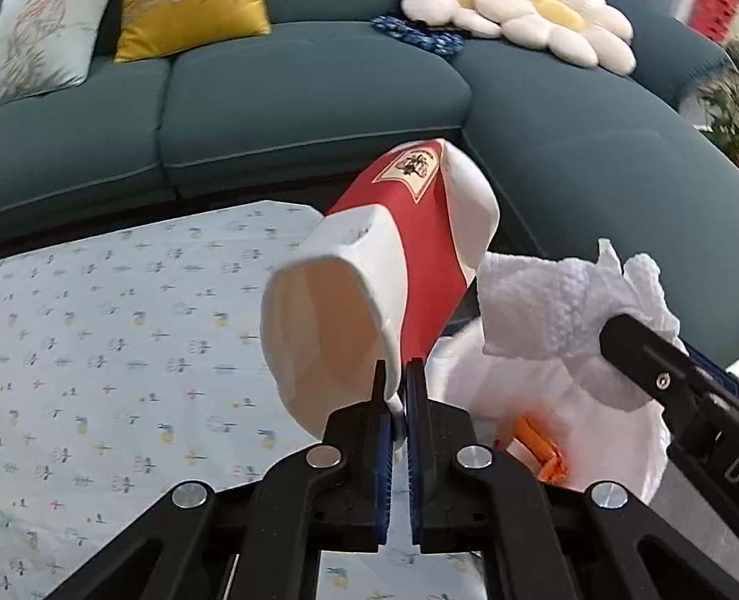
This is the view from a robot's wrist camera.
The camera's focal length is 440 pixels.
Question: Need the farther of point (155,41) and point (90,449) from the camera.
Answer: Point (155,41).

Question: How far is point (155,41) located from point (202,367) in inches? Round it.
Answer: 38 inches.

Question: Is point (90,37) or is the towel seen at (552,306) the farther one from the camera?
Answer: Point (90,37).

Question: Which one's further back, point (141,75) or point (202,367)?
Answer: Point (141,75).

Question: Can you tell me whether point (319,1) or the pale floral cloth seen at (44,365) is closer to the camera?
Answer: The pale floral cloth seen at (44,365).

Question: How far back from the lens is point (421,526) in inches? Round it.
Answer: 3 inches.

